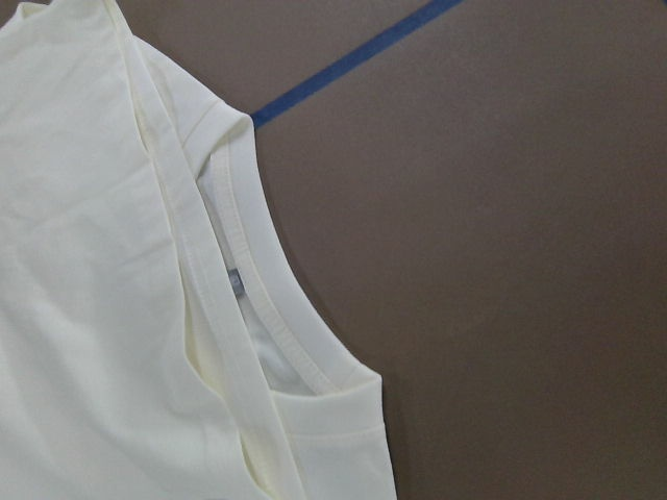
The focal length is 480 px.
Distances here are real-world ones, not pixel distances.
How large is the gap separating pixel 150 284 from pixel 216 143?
0.093 meters

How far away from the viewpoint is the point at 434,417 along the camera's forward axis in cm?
23.5

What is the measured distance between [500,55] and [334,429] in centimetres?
21.2

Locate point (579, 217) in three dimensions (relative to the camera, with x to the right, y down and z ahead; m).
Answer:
(0.118, -0.015, 0.231)

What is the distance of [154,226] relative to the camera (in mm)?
290

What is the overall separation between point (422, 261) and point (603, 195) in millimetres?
91

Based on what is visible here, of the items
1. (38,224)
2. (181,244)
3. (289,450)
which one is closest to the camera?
(289,450)

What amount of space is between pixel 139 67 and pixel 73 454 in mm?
243

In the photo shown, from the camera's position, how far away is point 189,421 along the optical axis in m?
0.268

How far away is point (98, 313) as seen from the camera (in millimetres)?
293

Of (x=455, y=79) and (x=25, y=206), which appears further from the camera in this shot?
(x=25, y=206)

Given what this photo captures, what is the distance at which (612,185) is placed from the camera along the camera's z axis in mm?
229

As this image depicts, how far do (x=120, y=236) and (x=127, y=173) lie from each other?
0.040m

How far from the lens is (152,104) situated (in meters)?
0.304

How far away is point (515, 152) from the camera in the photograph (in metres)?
0.243

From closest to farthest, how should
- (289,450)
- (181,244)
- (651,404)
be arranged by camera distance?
(651,404) < (289,450) < (181,244)

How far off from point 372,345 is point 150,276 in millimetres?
139

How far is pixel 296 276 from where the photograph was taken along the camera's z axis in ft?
0.864

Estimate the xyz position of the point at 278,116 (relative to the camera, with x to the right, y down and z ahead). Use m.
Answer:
(-0.032, -0.077, 0.279)

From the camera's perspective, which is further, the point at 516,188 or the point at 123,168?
the point at 123,168

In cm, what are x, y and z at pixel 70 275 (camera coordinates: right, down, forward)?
(-16.6, 1.7, 30.2)

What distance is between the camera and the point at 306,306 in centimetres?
26.0
